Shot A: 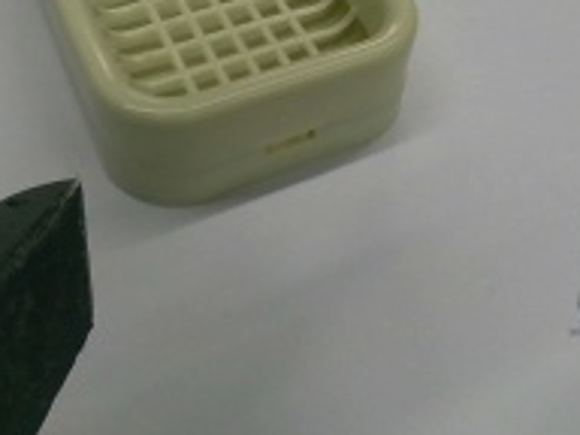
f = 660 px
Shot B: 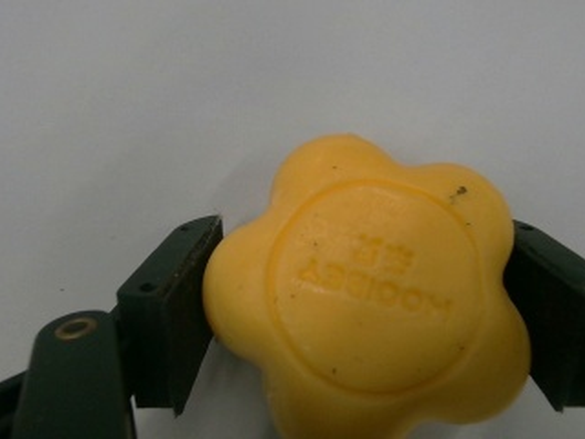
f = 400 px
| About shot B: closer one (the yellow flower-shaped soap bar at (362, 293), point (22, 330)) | The yellow flower-shaped soap bar at (362, 293) |
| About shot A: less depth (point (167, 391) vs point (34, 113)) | Point (167, 391) |
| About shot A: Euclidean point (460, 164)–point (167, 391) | 3.8 inches |
